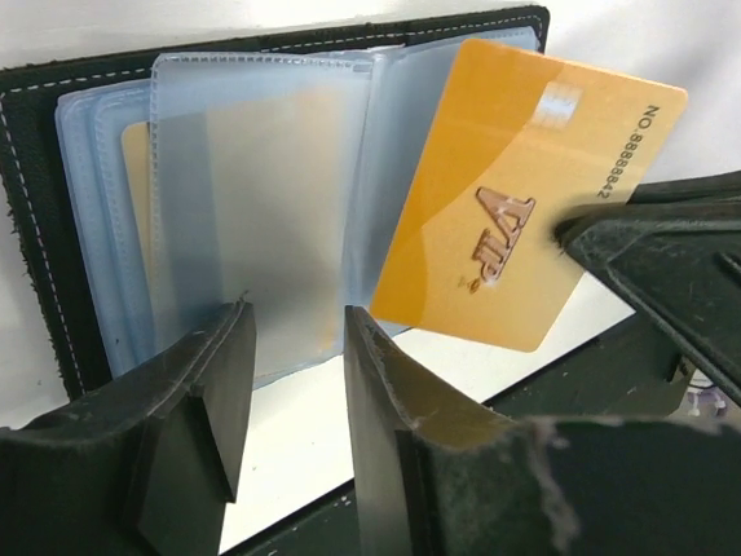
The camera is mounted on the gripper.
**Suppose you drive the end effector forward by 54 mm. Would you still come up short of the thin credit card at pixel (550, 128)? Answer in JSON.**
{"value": false}

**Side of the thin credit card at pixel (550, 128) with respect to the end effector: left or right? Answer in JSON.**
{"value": "right"}

